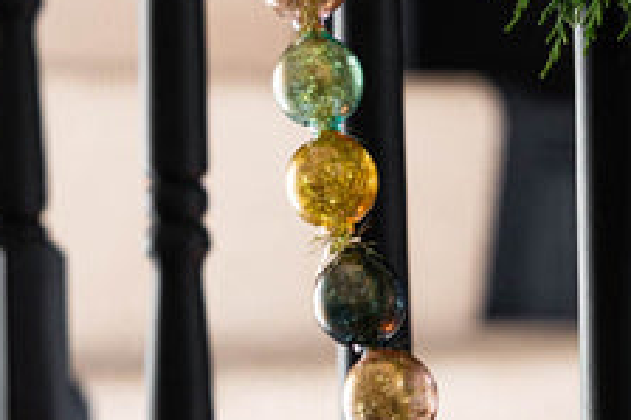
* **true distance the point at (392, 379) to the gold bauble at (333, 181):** 9 cm
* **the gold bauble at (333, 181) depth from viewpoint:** 98 cm
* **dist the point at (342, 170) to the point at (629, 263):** 13 cm
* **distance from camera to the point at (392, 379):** 94 cm
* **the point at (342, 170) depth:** 98 cm
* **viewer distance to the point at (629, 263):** 99 cm
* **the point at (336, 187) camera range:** 98 cm
